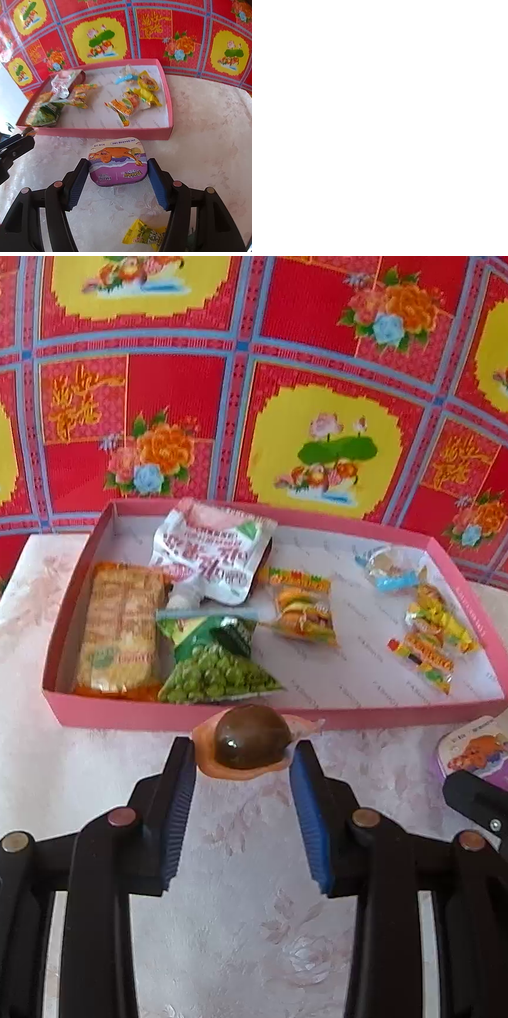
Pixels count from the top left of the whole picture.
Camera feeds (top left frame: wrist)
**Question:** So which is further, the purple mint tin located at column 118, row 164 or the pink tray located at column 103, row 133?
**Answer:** pink tray

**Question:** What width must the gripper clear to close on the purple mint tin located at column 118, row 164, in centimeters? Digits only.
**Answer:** 5.6

